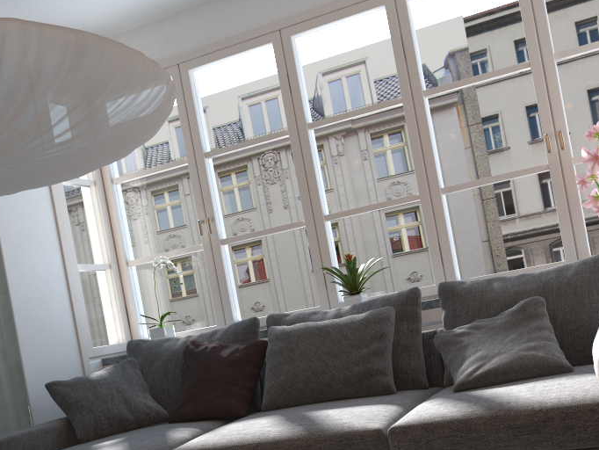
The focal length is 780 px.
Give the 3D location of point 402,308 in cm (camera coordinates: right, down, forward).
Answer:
(48, 39, 361)

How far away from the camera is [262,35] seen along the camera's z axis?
464cm

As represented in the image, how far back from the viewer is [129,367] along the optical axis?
404 cm

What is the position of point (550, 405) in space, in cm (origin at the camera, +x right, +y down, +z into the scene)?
(83, 59, 248)

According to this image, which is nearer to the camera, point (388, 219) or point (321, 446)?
point (321, 446)

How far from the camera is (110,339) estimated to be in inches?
1572

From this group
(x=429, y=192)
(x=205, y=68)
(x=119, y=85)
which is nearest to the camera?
(x=119, y=85)

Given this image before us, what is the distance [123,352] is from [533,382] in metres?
2.85

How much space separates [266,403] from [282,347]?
0.91 feet

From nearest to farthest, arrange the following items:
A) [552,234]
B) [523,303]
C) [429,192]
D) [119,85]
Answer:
[119,85] → [523,303] → [429,192] → [552,234]

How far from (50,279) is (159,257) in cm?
63

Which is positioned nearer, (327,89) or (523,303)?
(523,303)

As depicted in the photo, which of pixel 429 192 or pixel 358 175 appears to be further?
pixel 358 175

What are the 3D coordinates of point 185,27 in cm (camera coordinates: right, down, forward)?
(-68, -117, 485)

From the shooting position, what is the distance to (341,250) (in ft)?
206

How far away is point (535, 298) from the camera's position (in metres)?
3.23

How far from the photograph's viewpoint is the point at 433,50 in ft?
195

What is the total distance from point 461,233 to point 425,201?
55.6m

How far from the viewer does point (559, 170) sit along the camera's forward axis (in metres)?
3.93

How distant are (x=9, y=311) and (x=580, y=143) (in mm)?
55856

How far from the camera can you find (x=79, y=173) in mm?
2785

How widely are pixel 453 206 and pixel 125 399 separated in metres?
56.5

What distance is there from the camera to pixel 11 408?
395 cm
